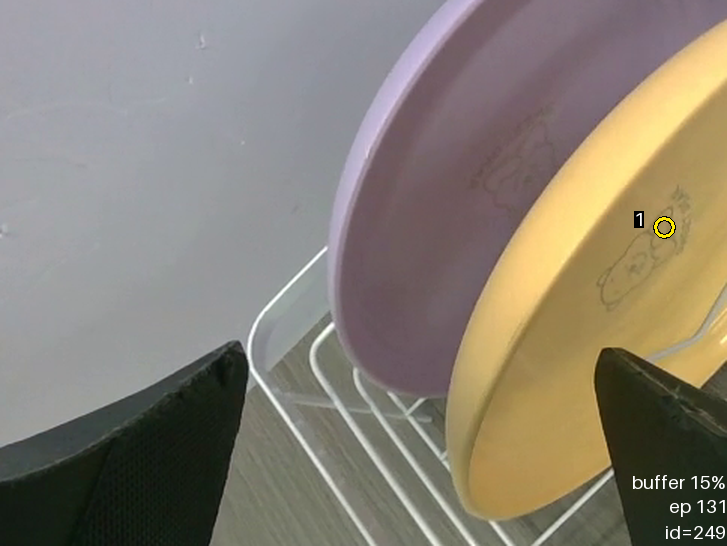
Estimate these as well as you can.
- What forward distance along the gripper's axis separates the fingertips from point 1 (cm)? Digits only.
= 6
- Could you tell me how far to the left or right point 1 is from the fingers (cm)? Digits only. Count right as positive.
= +8
